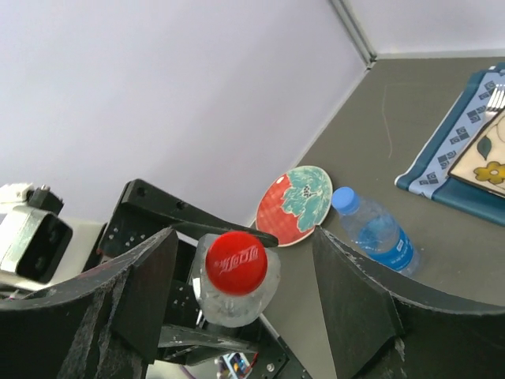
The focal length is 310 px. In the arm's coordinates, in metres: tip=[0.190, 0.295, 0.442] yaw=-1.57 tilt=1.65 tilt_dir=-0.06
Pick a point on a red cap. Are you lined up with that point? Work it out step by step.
Red cap: pixel (235, 260)
Spot straight below the gripper: (254, 241)
Gap right in the picture ~ -0.008 m
Gap up in the picture ~ -0.010 m
Picture right, in the arm's axes = (cos(yaw), sin(yaw)) = (cos(-1.57), sin(-1.57)) = (0.001, -1.000)
Picture up, in the arm's axes = (-sin(yaw), cos(yaw)) = (1.000, 0.001)
Move = gap right * picture right + gap up * picture up = -0.008 * (0.001, -1.000) + (-0.010) * (1.000, 0.001) = (-0.010, 0.008) m
New position = tip + move = (0.190, 0.295) + (-0.010, 0.008) = (0.180, 0.303) m
Distance to move = sqrt((-0.010)**2 + 0.008**2) = 0.013 m
Lined up (within 0.02 m)? 0.013 < 0.02, so yes
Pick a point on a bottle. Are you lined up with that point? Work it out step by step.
Bottle: pixel (371, 227)
Spot straight below the gripper: (254, 241)
Gap right in the picture ~ 0.001 m
Gap up in the picture ~ 0.169 m
Picture right, in the arm's axes = (cos(yaw), sin(yaw)) = (cos(-1.57), sin(-1.57)) = (0.001, -1.000)
Picture up, in the arm's axes = (-sin(yaw), cos(yaw)) = (1.000, 0.001)
Move = gap right * picture right + gap up * picture up = 0.001 * (0.001, -1.000) + 0.169 * (1.000, 0.001) = (0.169, -0.001) m
New position = tip + move = (0.190, 0.295) + (0.169, -0.001) = (0.359, 0.294) m
Distance to move = sqrt(0.169**2 + (-0.001)**2) = 0.169 m
Lined up (within 0.02 m)? 0.169 >= 0.02, so no
